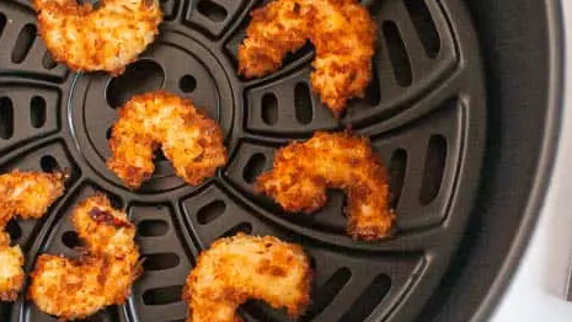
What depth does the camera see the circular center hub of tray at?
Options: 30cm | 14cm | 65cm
65cm
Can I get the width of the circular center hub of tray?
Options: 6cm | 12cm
6cm
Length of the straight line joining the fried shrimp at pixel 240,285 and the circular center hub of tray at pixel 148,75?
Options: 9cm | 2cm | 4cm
9cm
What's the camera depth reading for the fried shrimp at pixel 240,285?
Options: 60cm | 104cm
60cm
